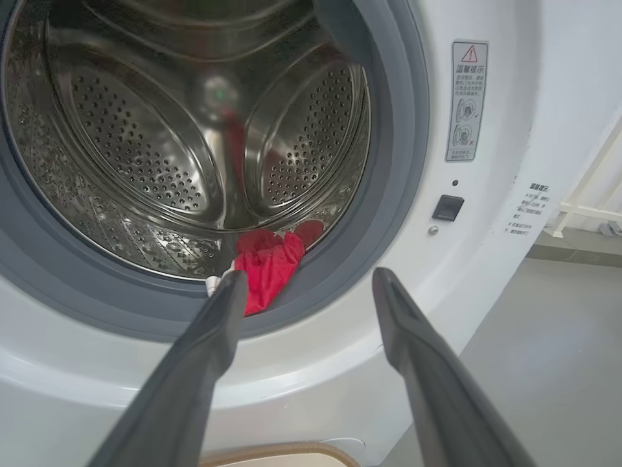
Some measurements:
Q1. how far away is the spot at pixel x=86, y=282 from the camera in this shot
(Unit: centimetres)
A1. 25.0 centimetres

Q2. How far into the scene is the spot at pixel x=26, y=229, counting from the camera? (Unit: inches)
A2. 8.8 inches

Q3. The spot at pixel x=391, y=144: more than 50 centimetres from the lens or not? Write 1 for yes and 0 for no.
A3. 0

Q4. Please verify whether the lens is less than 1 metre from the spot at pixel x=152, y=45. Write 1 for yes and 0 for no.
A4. 1

